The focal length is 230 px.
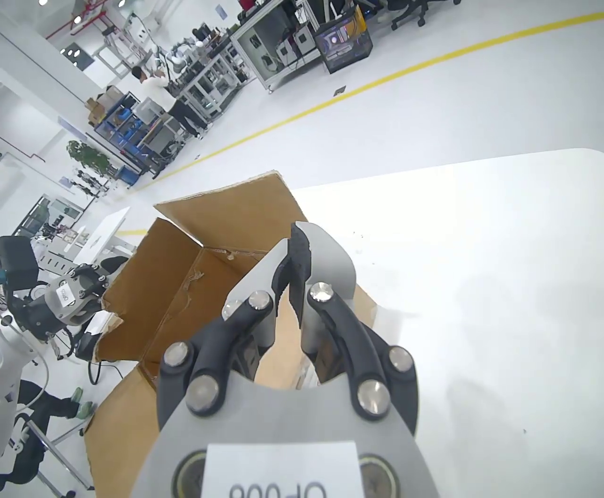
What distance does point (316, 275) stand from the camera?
9.4cm

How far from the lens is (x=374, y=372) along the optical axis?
6.2 cm

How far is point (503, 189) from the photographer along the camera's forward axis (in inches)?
12.99

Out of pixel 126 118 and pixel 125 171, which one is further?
pixel 125 171

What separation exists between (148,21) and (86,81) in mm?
1935

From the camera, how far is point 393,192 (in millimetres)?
452

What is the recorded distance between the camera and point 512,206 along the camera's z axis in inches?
12.26

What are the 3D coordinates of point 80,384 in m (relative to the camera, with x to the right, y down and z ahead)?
(-2.054, 1.409, 2.039)

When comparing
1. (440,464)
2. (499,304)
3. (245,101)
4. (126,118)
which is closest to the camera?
(440,464)

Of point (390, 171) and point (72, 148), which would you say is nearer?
point (390, 171)

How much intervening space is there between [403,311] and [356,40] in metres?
2.950

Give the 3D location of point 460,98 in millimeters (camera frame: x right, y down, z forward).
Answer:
(1025, -860, 1287)

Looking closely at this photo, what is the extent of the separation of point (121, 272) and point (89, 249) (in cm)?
217.8

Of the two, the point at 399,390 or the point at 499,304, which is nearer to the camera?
the point at 399,390

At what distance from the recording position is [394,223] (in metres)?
0.415

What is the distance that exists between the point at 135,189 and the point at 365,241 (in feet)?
22.033

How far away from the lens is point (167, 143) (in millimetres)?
5031

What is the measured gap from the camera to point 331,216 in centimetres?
51.7

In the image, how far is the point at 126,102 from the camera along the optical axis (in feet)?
15.605

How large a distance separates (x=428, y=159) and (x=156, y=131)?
5521mm

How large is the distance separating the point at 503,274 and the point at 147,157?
20.258 ft

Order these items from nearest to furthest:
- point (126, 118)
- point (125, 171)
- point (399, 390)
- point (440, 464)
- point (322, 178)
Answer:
point (399, 390), point (440, 464), point (322, 178), point (126, 118), point (125, 171)

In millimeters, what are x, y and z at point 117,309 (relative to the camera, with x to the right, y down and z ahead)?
(-266, 106, 336)
